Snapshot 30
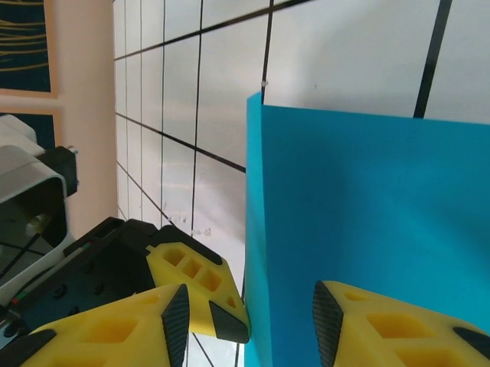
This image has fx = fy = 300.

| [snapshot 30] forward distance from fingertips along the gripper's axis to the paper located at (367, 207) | 3.3 centimetres |
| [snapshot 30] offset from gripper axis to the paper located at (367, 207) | right 4.5 centimetres, up 1.3 centimetres |
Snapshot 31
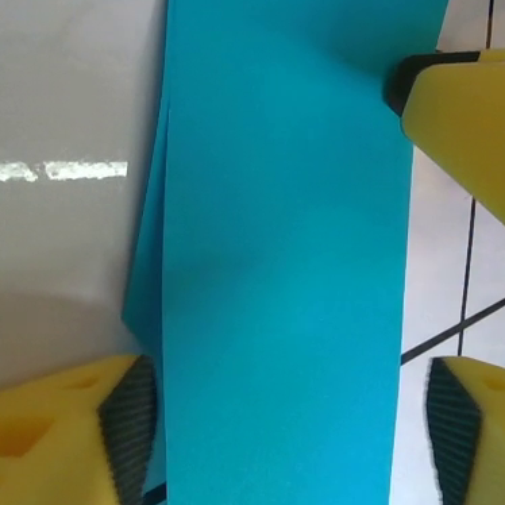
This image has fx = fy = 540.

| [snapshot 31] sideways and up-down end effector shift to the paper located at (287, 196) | left 0.1 centimetres, up 1.5 centimetres |
